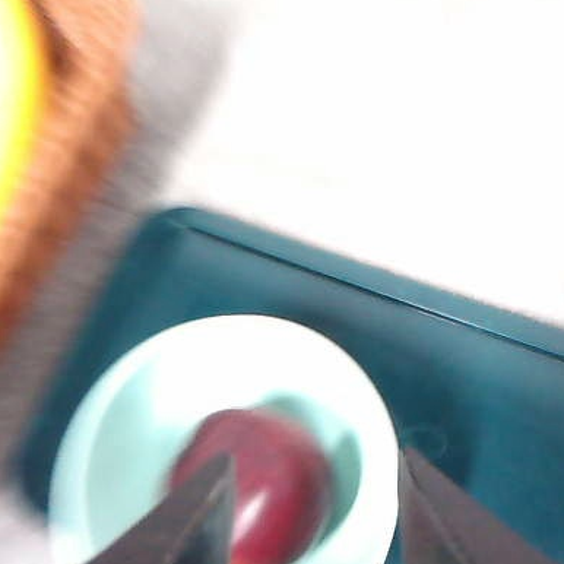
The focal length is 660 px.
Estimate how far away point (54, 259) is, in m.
0.339
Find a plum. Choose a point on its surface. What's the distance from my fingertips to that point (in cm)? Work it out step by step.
Where the fingertips would meet: pixel (317, 473), depth ~ 12.3 cm
Plum: pixel (259, 491), depth ~ 22.5 cm
Forward = object depth - fingertip depth = 22.5 - 12.3 = 10.2 cm
Right of the fingertips ~ -1.9 cm
Down from the fingertips ~ 3.1 cm
Total distance = sqrt(forward**2 + right**2 + down**2) = sqrt(10.2**2 + (-1.9)**2 + 3.1**2) = 10.8 cm
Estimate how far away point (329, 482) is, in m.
0.255
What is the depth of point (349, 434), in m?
0.259
